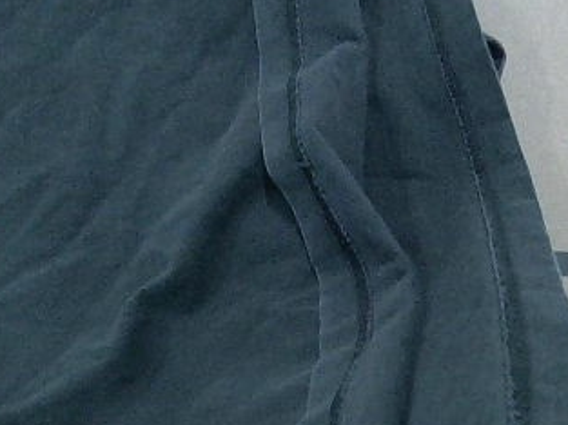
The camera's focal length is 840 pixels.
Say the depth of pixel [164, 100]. 37.6 centimeters
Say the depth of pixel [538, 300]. 27.5 centimeters
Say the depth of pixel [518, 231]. 29.5 centimeters
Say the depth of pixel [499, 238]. 29.5 centimeters
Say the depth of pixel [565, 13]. 36.9 centimeters
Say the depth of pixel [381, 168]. 33.0 centimeters
